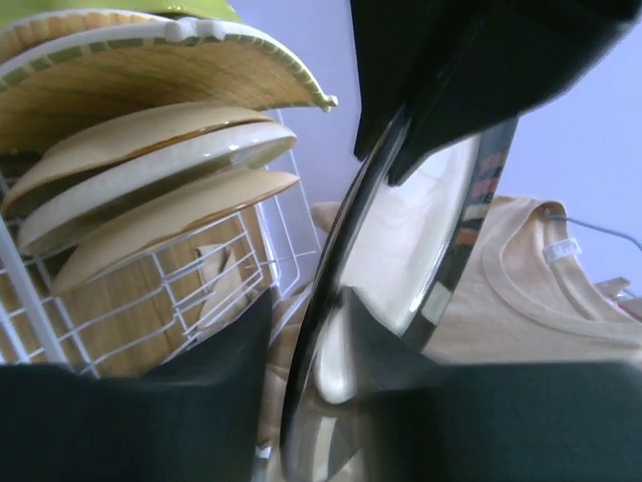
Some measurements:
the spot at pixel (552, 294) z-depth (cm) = 35.0
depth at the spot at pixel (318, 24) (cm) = 62.8
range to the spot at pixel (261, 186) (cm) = 25.6
